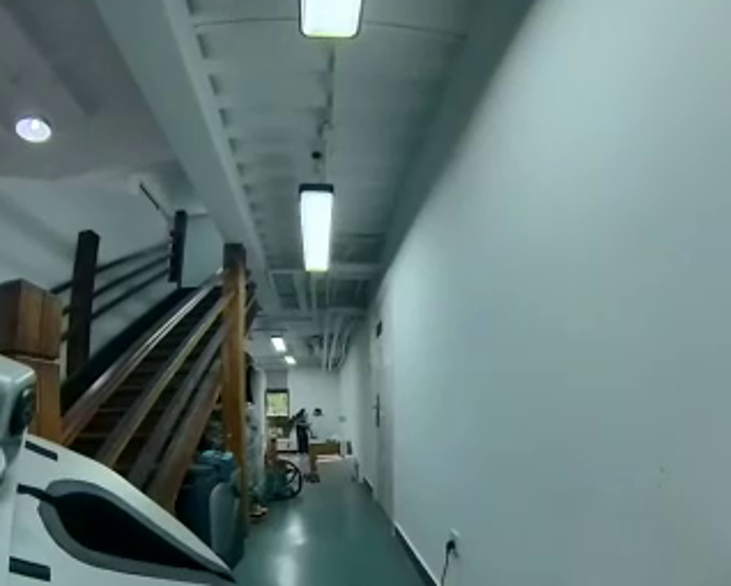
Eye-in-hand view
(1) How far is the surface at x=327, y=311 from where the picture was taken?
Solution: 436.6 centimeters.
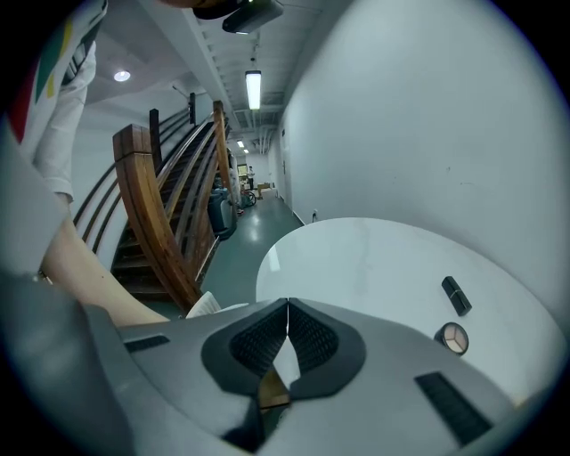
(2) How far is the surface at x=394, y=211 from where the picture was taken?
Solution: 55.5 centimeters.
